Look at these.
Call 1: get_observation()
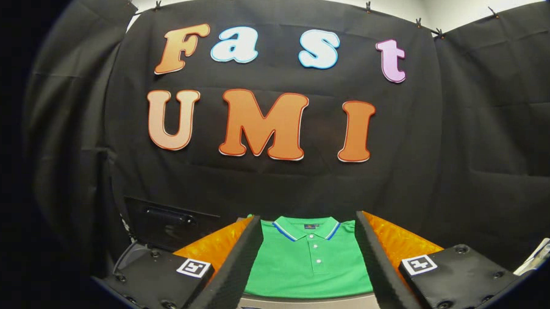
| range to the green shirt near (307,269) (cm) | 35.5 |
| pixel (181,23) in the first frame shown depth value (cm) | 75.3 |
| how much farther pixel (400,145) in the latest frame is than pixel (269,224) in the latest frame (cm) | 33.4 |
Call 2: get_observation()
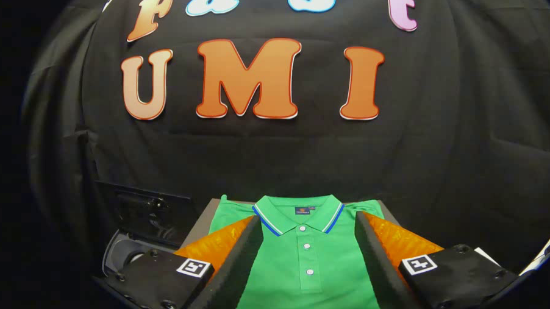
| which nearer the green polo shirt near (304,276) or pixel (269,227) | green polo shirt near (304,276) |
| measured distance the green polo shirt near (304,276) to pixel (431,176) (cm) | 92.8 |
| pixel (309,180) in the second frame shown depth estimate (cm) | 77.5 |
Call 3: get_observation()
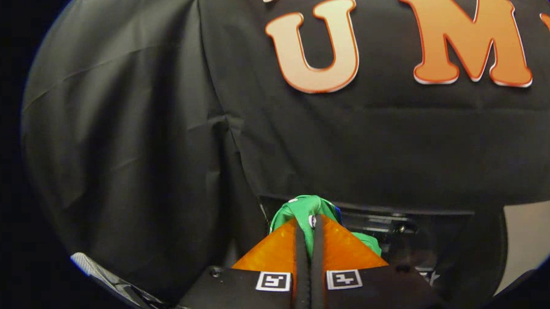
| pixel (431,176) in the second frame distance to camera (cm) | 77.4 |
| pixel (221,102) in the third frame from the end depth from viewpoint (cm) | 82.0 |
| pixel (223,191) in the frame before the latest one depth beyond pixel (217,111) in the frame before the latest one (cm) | 13.0 |
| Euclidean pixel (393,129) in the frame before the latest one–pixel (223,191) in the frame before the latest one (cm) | 76.3 |
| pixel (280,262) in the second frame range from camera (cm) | 26.7 |
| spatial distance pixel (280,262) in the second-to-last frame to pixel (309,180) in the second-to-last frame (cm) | 53.1 |
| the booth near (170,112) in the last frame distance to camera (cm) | 59.1 |
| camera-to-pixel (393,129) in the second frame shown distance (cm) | 69.0 |
